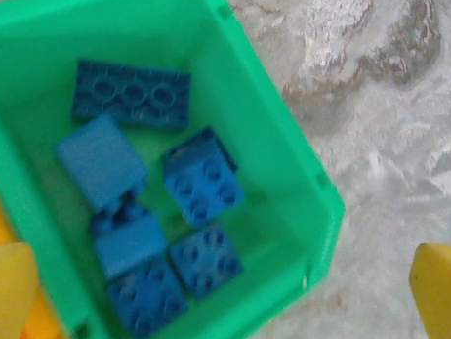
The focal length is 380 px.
How big is the blue brick seen at (140, 96) along its longest side? Use a full sentence.

Physically, the blue brick seen at (140, 96) is about 62 millimeters in length.

How much jaw opening does the blue brick seen at (140, 96) require? Use a full sentence.

A gripper closing on the blue brick seen at (140, 96) needs an opening of about 32 millimeters.

What distance separates the blue brick seen at (140, 96) from the camera? Use a full sentence.

The camera sees the blue brick seen at (140, 96) at a depth of 214 millimeters.

